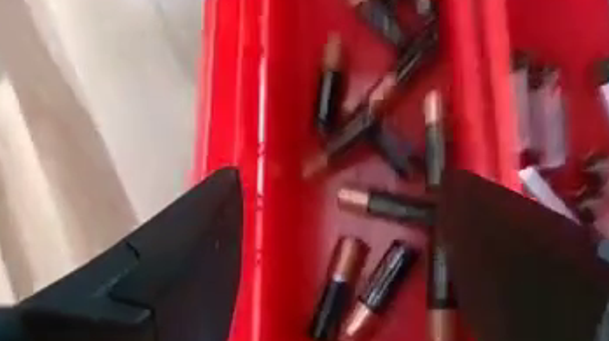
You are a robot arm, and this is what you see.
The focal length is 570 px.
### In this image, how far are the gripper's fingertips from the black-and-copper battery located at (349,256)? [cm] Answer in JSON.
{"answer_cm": 17.1}

